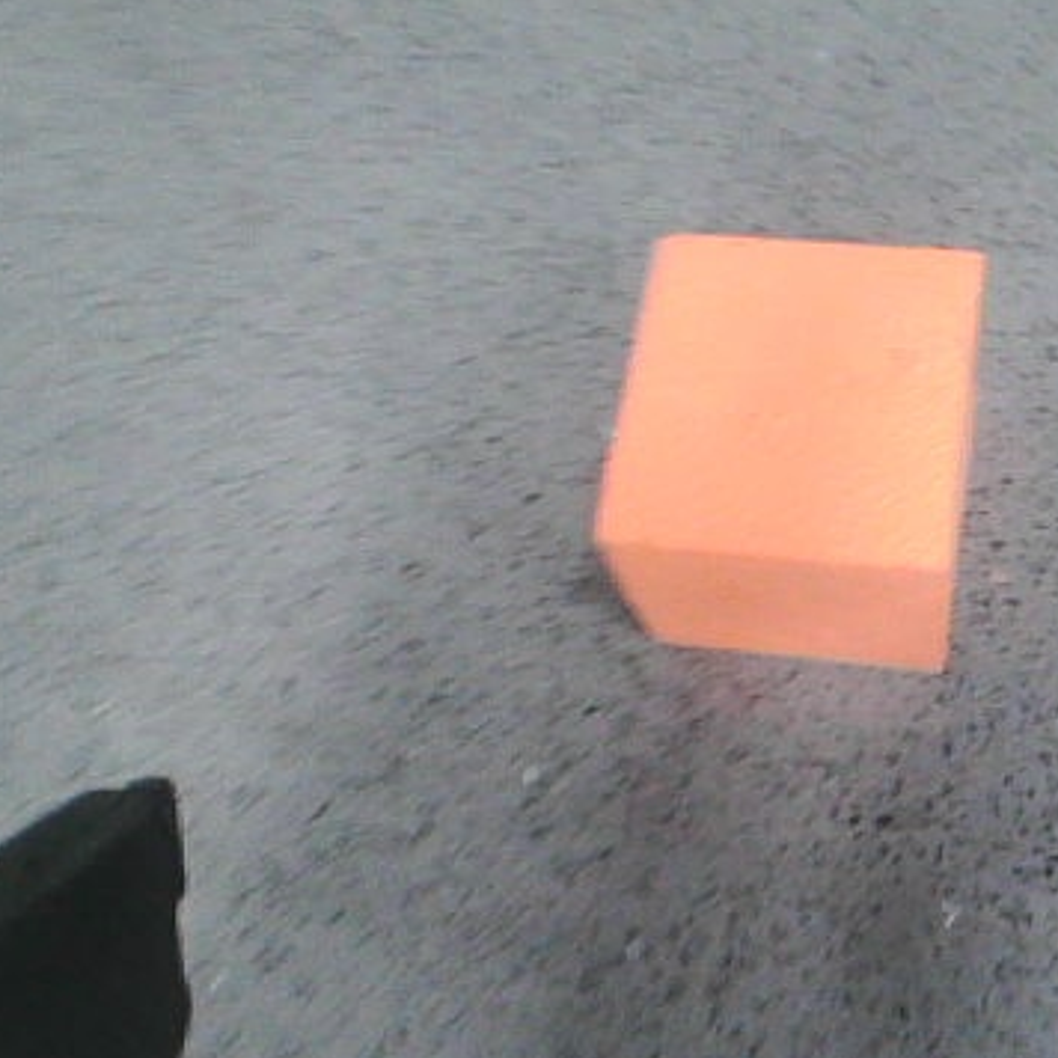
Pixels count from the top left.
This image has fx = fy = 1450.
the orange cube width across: 0.060 metres
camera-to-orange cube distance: 0.245 metres
